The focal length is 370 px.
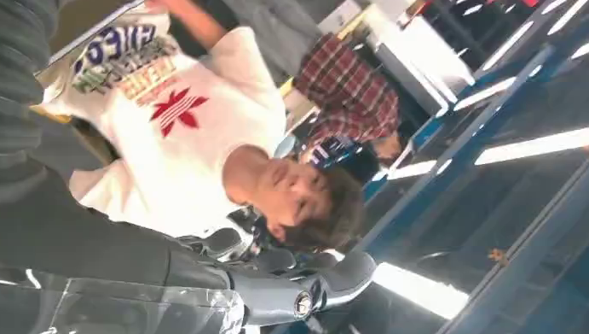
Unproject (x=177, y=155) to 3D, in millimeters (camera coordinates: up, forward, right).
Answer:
(24, 788, -251)

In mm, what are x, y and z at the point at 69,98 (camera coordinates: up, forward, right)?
(155, 825, -513)

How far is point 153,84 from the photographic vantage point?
0.817 metres

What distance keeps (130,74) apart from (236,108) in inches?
9.84

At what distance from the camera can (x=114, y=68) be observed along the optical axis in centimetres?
81.5

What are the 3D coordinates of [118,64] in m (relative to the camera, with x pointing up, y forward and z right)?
(0.230, 0.818, -0.395)

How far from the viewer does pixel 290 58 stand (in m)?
2.070

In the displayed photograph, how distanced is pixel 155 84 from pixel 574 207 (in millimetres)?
2444

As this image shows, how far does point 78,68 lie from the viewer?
2.602 ft

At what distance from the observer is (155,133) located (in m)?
0.793

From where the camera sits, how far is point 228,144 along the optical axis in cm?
79.4

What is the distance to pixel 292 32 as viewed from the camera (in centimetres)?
204.8

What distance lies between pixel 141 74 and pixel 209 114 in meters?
0.183

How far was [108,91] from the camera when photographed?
31.48 inches

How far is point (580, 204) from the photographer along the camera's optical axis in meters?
2.198
